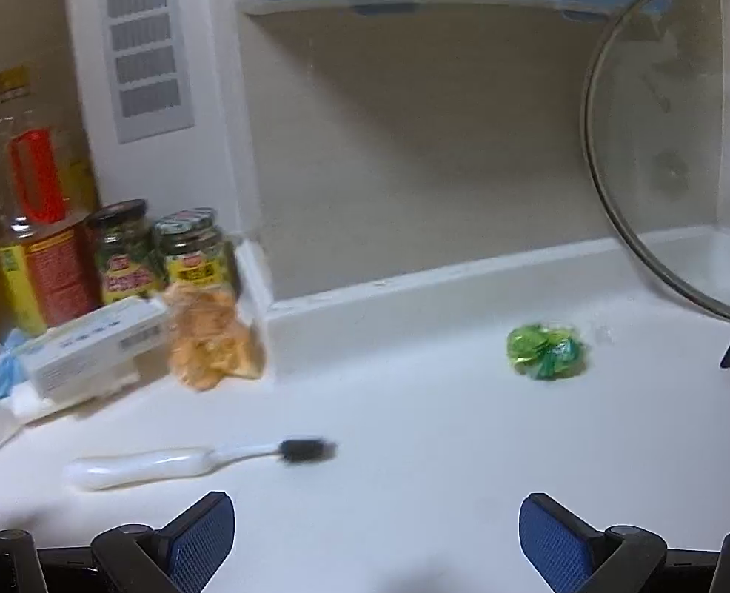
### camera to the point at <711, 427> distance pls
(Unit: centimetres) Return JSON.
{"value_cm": 29.9}

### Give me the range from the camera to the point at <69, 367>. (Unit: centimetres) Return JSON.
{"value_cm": 36.6}

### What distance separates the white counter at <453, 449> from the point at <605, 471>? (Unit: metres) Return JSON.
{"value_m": 0.091}

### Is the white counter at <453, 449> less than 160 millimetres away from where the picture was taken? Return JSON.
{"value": false}

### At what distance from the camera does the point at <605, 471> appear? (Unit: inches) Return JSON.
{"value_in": 11.0}

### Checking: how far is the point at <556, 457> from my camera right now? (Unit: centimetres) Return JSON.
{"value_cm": 29.6}

